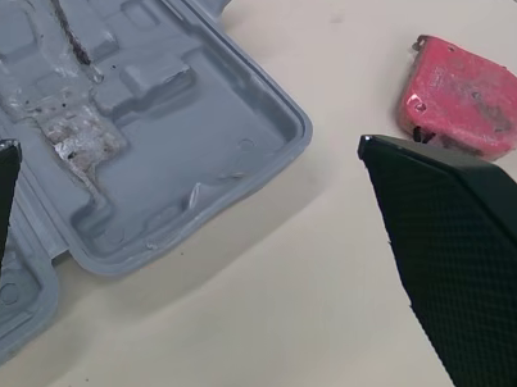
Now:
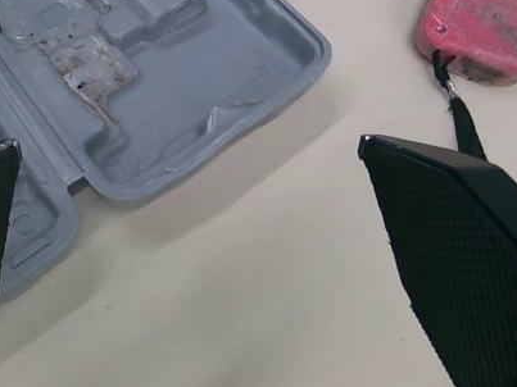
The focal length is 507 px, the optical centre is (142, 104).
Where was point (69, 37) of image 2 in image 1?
[63, 106]
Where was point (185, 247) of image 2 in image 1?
[164, 322]
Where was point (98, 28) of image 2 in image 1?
[90, 99]
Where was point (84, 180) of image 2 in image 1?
[68, 253]
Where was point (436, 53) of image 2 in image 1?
[417, 129]
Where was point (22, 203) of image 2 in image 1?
[9, 271]
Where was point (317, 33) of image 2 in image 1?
[299, 111]
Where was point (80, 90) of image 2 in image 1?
[70, 160]
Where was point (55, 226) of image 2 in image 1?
[38, 299]
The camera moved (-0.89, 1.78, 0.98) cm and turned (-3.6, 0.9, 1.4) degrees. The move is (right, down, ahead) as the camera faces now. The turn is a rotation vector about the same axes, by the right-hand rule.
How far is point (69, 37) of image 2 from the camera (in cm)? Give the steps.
Same point in image 1: (63, 106)
Lens distortion: small
Without the rotation = (63, 106) rotated by (3.6, -0.9, -1.4) degrees = (54, 76)
Parallax in y = 76 - 37 = 39 px
Pixels from centre = 76 - 104 = -28 px
Depth = (focal length × move down - pixels from centre × move ahead) / parallax = (507 × 1.78 - (-28) × 0.98) / 39 = (902.46 - (-27.44)) / 39 = 929.9 / 39 = 23.8 cm
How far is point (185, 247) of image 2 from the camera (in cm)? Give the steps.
Same point in image 1: (164, 322)
Lens distortion: small
Without the rotation = (164, 322) rotated by (3.6, -0.9, -1.4) degrees = (160, 285)
Parallax in y = 285 - 247 = 38 px
Pixels from centre = 285 - 104 = 181 px
Depth = (focal length × move down - pixels from centre × move ahead) / parallax = (507 × 1.78 - 181 × 0.98) / 38 = (902.46 - 177.38) / 38 = 725.08 / 38 = 19.1 cm
